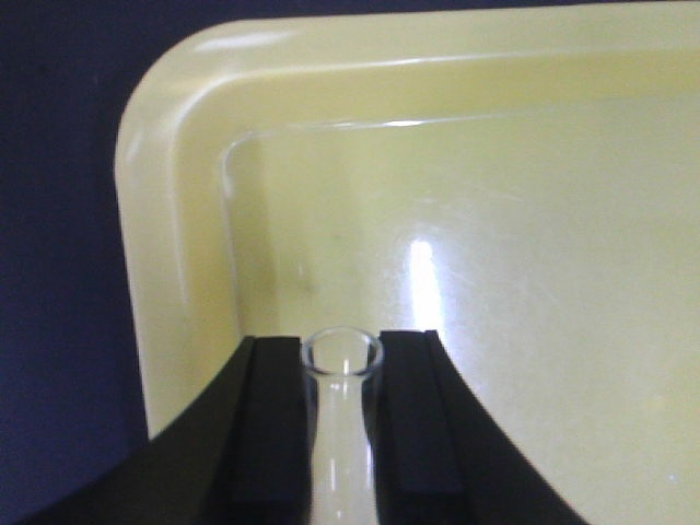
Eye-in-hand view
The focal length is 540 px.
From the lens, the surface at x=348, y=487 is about 18.1 cm away.
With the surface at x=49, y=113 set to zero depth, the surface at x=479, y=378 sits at 3.0 cm.
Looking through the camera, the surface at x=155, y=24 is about 16.8 cm away.
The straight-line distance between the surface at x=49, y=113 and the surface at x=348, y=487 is 15.2 cm.
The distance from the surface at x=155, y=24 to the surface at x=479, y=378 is 16.1 cm.
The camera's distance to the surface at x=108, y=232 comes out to 17.0 cm.
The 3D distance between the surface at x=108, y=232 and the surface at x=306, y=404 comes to 10.7 cm.
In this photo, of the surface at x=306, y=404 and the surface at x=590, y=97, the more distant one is the surface at x=590, y=97.
